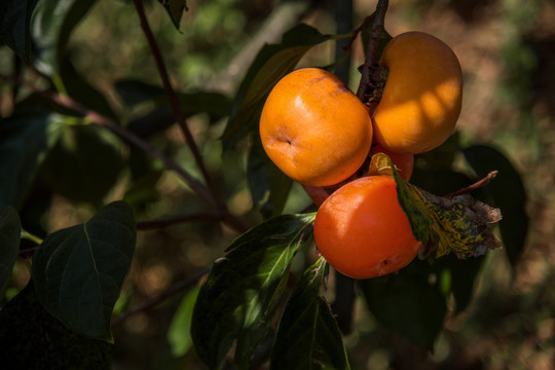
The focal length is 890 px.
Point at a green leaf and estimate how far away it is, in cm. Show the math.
Position in the image: (86, 269)
Endpoints: (64, 324), (115, 201)
Apparent span = sqrt((115 - 64)^2 + (324 - 201)^2) = 133 px
Real span: about 7.5 cm
Depth = focal length * real span / apparent span = 890 * 7.5 / 133 = 50.2 cm
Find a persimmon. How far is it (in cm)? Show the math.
Position in the image: (417, 94)
Endpoints: (409, 152), (427, 34)
Apparent span = sqrt((427 - 409)^2 + (152 - 34)^2) = 119 px
Real span: about 6.4 cm
Depth = focal length * real span / apparent span = 890 * 6.4 / 119 = 47.9 cm
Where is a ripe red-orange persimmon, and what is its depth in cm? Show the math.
Position in the image: (315, 127)
Endpoints: (284, 77), (345, 178)
Apparent span = sqrt((345 - 284)^2 + (178 - 77)^2) = 118 px
Real span: about 6.3 cm
Depth = focal length * real span / apparent span = 890 * 6.3 / 118 = 47.5 cm
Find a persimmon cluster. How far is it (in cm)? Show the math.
Position in the image: (355, 135)
Endpoints: (326, 258), (408, 32)
Apparent span = sqrt((408 - 326)^2 + (258 - 32)^2) = 240 px
Real span: about 12.7 cm
Depth = focal length * real span / apparent span = 890 * 12.7 / 240 = 47.1 cm
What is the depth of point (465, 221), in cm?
46.0
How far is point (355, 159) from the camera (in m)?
0.477
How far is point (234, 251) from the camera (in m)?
0.517
